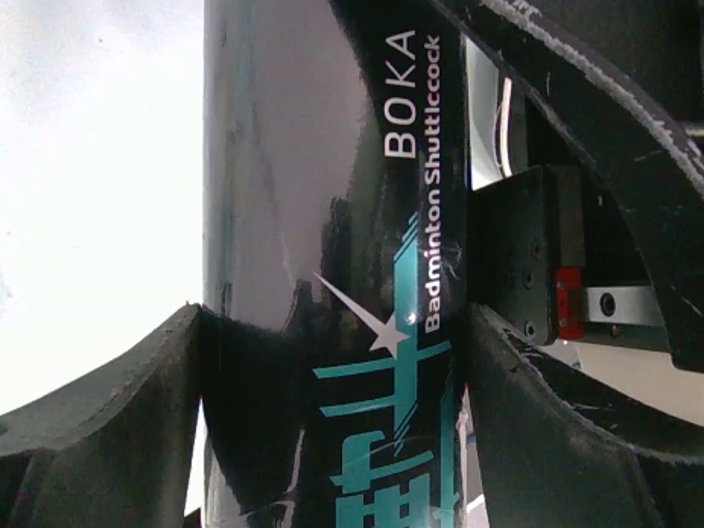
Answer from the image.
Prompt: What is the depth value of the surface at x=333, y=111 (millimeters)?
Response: 119 mm

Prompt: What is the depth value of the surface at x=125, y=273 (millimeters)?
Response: 264 mm

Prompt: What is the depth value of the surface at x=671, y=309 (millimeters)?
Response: 101 mm

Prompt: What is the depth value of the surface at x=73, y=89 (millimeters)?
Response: 224 mm

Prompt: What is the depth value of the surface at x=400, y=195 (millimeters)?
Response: 122 mm

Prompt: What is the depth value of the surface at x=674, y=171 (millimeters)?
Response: 88 mm

